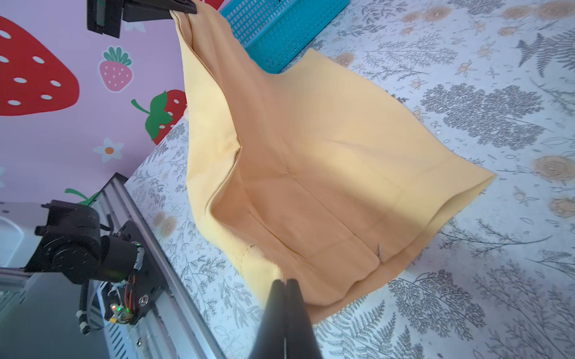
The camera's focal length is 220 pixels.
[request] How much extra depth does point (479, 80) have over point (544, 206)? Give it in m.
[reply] 0.081
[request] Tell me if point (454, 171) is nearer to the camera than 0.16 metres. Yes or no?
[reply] No
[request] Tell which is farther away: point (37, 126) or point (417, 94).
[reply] point (37, 126)
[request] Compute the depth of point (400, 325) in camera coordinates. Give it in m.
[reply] 0.219
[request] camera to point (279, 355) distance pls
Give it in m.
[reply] 0.062
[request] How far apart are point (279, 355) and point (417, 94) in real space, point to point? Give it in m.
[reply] 0.365
